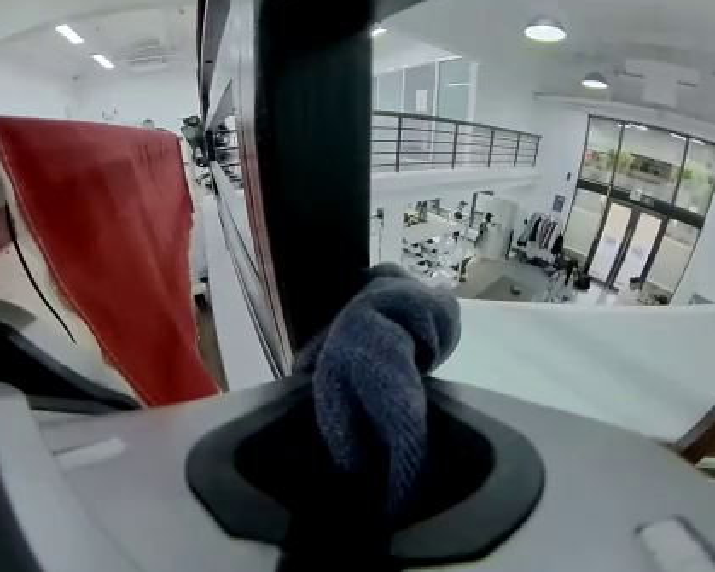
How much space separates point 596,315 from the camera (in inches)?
42.90

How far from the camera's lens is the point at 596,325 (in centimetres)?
109.8

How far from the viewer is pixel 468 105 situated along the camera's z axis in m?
3.825

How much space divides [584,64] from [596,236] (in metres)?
4.217

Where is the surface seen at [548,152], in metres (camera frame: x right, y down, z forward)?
(5.004, -3.337, 5.100)

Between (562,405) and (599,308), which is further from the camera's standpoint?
(562,405)

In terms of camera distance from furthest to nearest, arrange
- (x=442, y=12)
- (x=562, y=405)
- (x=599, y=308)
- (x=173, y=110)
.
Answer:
(x=173, y=110) > (x=442, y=12) > (x=562, y=405) > (x=599, y=308)

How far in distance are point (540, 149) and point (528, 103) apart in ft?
4.348

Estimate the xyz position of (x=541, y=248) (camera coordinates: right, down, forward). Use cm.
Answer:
(500.5, -88.9, 596.5)

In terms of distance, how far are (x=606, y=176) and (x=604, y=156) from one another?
0.511 metres

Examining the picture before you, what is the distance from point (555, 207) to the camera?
18.145ft

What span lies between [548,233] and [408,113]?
523.9cm

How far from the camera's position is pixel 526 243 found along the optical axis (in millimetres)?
6310

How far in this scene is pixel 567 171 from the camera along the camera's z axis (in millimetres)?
4921

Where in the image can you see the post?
(316, 159)

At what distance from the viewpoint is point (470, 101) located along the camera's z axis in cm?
374.6

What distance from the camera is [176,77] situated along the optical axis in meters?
4.504

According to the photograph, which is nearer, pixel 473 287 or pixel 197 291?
pixel 197 291
